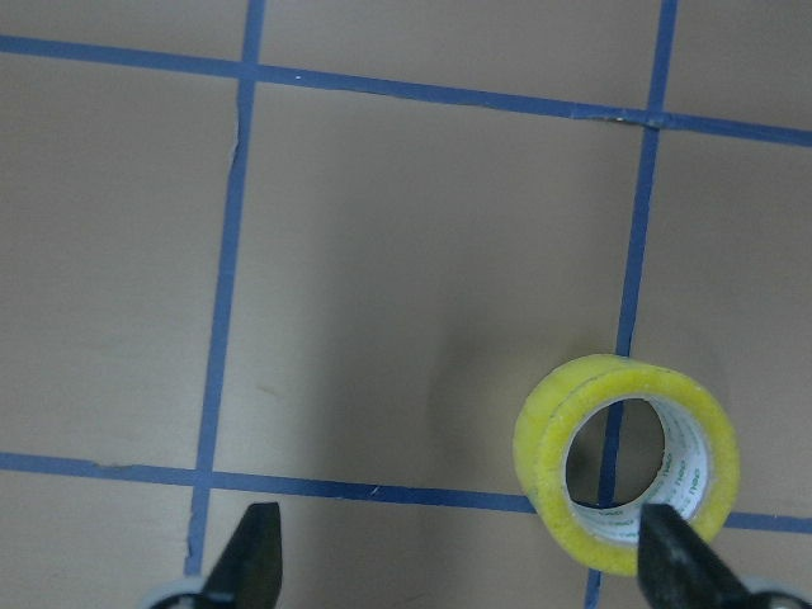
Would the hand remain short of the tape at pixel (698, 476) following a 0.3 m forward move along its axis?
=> No
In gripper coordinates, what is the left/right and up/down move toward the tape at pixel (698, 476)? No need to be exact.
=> Go 0.15 m right and 0.05 m down.
